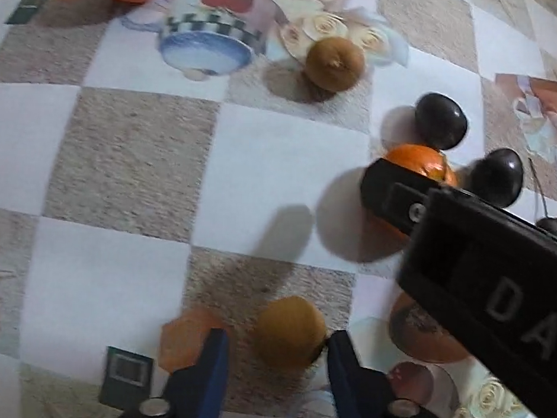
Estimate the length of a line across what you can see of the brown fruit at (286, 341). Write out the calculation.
Actual size ≈ 2.6 cm
Opposite edges: (278, 369), (301, 298)
Size in pixels = √((301 − 278)² + (369 − 298)²) = 75 px
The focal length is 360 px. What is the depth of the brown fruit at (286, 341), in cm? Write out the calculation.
Distance from the camera = focal length × actual size / size in pixels = 360 × 2.6 / 75 = 12.5 cm
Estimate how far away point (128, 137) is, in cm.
13.9
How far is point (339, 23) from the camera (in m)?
0.16
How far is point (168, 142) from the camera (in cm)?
14.1
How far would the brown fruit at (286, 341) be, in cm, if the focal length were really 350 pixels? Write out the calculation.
Distance from the camera = focal length × actual size / size in pixels = 350 × 2.6 / 75 = 12.1 cm
